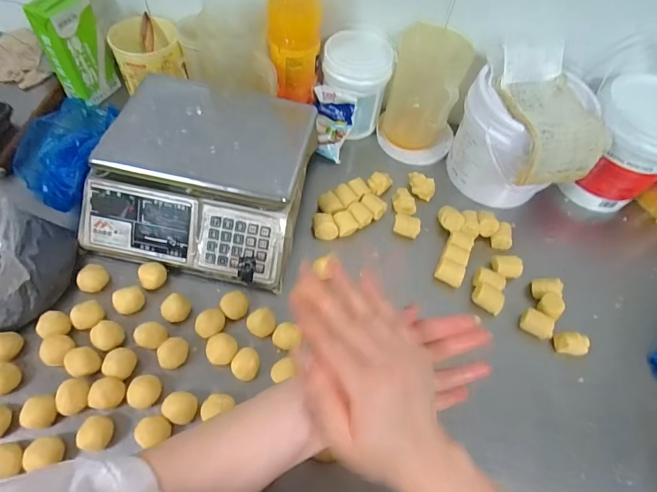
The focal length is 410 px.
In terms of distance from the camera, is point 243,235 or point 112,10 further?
point 112,10

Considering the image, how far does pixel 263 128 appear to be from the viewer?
2.246 ft

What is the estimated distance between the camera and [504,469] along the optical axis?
61.5 centimetres

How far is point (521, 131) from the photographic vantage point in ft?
2.098

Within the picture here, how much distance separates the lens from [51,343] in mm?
568

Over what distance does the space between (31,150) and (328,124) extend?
0.544 metres

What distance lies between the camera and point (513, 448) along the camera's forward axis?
2.050 ft

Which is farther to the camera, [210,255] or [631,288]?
[631,288]

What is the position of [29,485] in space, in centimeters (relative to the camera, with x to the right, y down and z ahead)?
(-19.2, 15.4, 26.3)

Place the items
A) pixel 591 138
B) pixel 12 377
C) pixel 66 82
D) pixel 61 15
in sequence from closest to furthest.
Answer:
pixel 12 377 < pixel 591 138 < pixel 61 15 < pixel 66 82

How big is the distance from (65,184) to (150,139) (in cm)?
15.5

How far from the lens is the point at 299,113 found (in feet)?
2.357

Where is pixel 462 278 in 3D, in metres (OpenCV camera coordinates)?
(0.230, 0.056, 0.700)

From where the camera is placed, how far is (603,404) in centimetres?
62.2

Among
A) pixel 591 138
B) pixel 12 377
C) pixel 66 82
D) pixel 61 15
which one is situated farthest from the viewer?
pixel 66 82

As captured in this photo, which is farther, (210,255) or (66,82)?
(66,82)

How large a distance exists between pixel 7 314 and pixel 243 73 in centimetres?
54.0

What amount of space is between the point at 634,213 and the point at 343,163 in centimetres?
61.0

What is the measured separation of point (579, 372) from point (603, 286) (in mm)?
176

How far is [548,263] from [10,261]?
0.847 metres

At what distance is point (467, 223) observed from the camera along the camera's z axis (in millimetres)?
745

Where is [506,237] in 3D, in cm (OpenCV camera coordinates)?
(32.4, -1.6, 74.4)

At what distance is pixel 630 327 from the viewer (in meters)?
0.687
